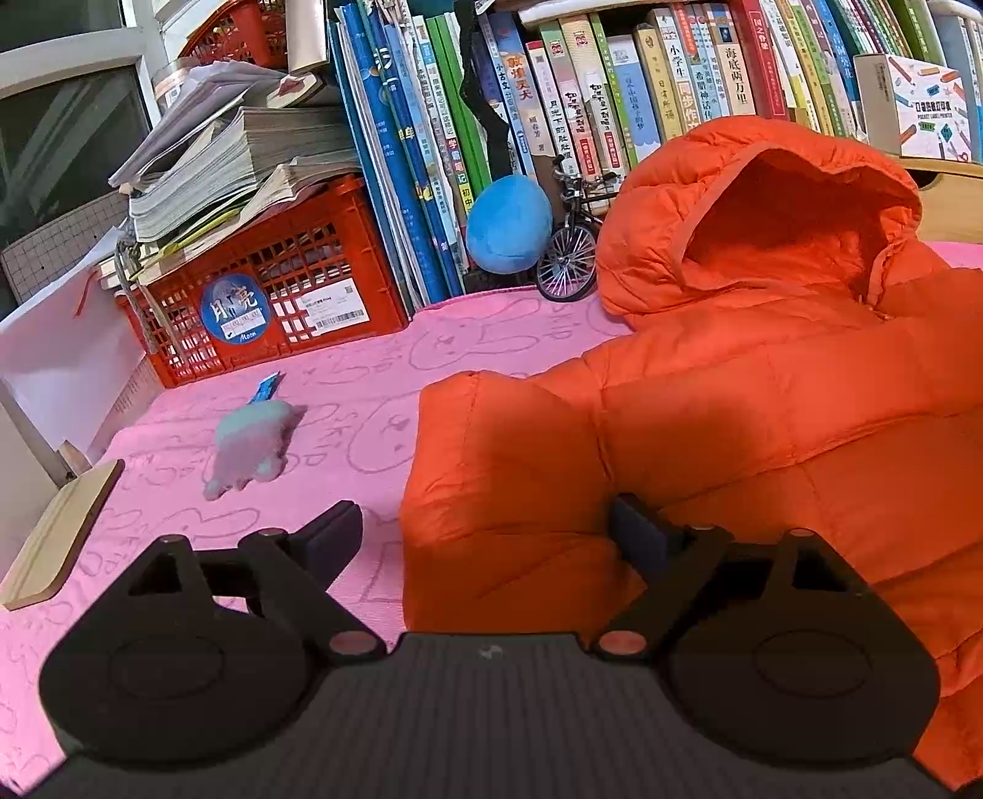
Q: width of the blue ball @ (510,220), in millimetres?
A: approximately 62 millimetres
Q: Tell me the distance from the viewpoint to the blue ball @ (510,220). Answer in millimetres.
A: approximately 312 millimetres
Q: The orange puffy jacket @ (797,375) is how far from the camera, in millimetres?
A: approximately 129 millimetres
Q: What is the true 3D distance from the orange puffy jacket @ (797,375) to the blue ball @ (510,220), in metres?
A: approximately 0.24 metres
